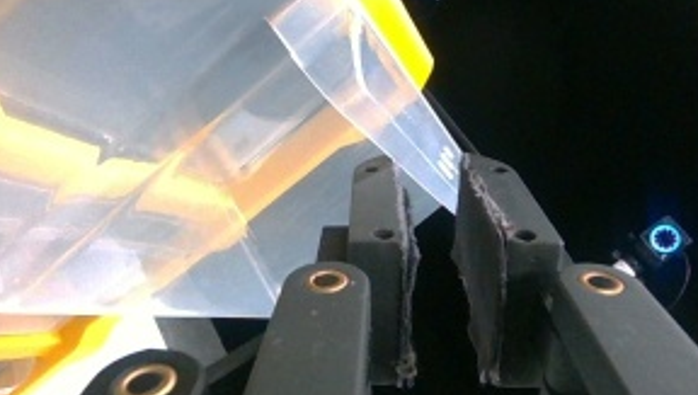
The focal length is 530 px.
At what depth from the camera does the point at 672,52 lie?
1.120 metres

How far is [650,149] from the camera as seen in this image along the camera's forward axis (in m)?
1.133

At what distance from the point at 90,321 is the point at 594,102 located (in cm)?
121.8

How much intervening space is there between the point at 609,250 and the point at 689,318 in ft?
0.668

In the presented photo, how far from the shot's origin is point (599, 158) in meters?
1.184

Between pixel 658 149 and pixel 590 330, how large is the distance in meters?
1.262

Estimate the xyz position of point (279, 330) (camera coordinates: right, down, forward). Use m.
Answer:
(-0.008, 0.015, 0.063)

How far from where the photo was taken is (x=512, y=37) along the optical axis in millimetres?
1296

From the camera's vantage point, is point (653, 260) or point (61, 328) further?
point (653, 260)

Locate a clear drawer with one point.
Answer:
[149,119]

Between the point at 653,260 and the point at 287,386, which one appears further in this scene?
the point at 653,260

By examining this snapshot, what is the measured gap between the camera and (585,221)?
3.877ft

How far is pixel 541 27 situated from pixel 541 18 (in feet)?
0.081

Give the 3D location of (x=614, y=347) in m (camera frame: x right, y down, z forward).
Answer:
(0.029, 0.017, 0.057)

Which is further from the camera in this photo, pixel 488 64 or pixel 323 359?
pixel 488 64

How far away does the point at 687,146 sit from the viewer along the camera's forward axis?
109.8cm

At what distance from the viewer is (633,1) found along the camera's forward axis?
1.157 meters

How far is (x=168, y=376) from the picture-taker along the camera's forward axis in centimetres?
5.9
